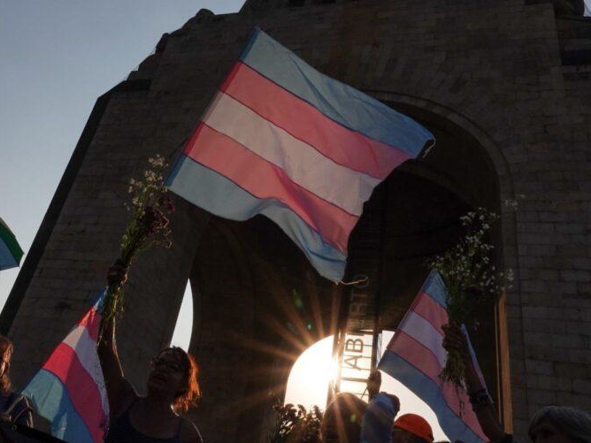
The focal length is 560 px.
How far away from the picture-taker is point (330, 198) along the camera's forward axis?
15.1ft

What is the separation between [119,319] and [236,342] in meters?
7.86

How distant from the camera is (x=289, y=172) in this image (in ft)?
15.4

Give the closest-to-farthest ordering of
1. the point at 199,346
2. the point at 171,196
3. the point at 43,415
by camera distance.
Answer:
the point at 43,415 < the point at 171,196 < the point at 199,346

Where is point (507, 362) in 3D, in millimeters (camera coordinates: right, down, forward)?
(2772, 1857, 7671)

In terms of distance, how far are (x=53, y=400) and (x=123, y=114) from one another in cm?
845

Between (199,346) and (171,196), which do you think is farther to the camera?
(199,346)

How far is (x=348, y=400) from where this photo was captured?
3127 millimetres

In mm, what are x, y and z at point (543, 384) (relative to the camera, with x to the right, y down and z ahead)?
(3063, 2014, 7280)

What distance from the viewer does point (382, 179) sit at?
192 inches

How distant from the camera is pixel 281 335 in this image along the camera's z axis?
17410 mm

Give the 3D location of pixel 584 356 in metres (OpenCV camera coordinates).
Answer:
(3.60, 1.69, 7.38)

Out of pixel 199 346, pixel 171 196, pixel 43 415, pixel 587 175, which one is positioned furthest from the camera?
pixel 199 346

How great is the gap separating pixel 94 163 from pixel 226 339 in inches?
298

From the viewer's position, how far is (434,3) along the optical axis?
38.0 ft

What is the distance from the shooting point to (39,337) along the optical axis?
901cm

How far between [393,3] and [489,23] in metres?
2.03

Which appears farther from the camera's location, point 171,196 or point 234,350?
point 234,350

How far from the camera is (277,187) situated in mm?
4576

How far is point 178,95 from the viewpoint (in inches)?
456

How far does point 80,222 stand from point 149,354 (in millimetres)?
2766

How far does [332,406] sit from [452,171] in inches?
366

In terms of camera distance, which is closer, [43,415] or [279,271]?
[43,415]
